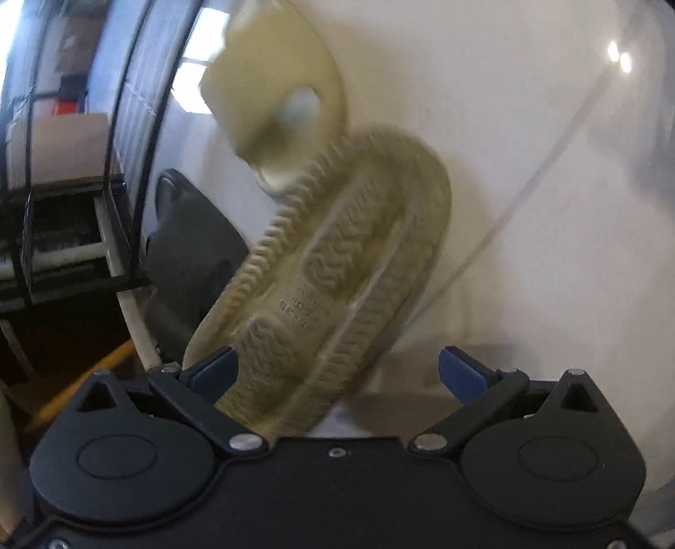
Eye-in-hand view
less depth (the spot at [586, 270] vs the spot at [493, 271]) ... the spot at [586, 270]
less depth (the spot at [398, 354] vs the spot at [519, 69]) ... the spot at [519, 69]
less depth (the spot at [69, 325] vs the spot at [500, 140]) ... the spot at [500, 140]
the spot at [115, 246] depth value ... 0.504 m
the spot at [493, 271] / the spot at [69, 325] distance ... 0.876 m
